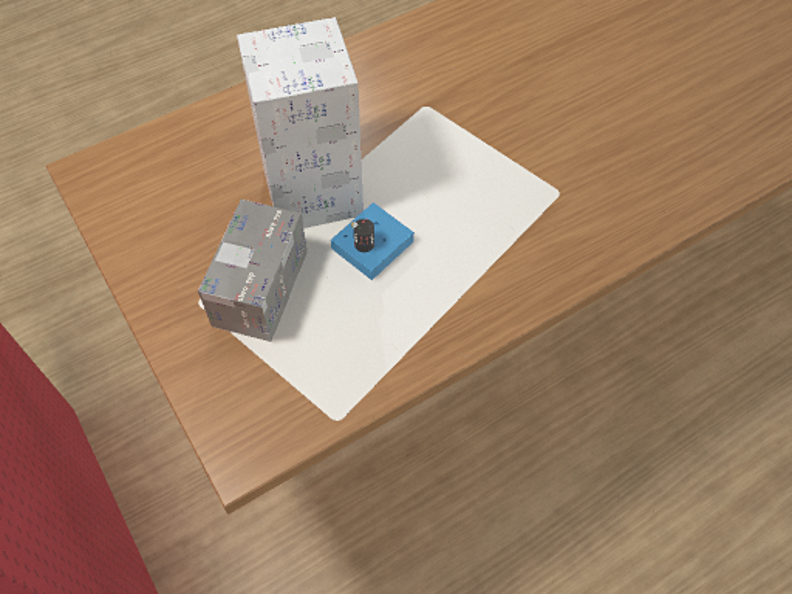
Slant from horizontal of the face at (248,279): 0 degrees
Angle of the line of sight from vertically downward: 30 degrees
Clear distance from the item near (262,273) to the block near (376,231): 3.2cm
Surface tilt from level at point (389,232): 0 degrees
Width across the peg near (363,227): 2.7cm
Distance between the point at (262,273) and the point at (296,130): 17.0cm
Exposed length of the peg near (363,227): 3.8cm
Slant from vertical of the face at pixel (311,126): 0 degrees
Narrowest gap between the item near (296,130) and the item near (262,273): 1.8cm
